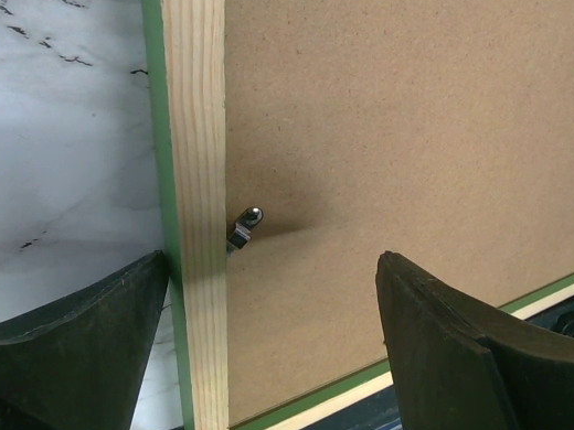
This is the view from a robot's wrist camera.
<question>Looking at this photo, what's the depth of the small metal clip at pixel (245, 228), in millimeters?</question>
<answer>153 mm</answer>
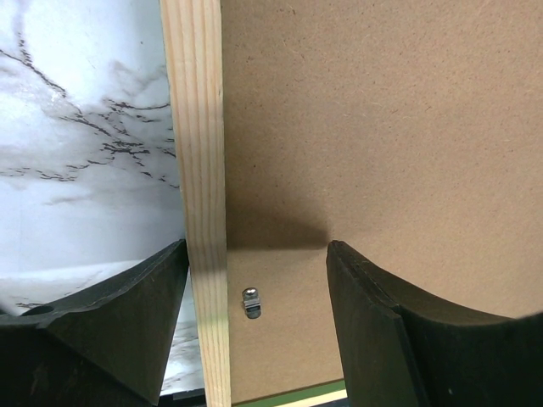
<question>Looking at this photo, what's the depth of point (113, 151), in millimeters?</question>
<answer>117 mm</answer>
